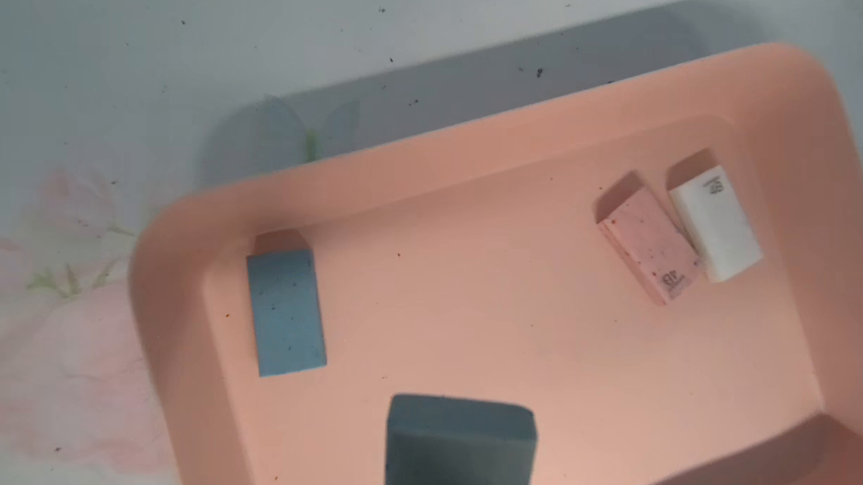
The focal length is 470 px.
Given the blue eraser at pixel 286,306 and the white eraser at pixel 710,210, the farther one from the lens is the white eraser.
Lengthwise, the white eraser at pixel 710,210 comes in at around 4.5 cm.
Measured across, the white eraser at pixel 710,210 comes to 2.8 cm.
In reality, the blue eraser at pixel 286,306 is 2.5 cm wide.
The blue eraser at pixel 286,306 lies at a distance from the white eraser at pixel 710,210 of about 18.9 cm.
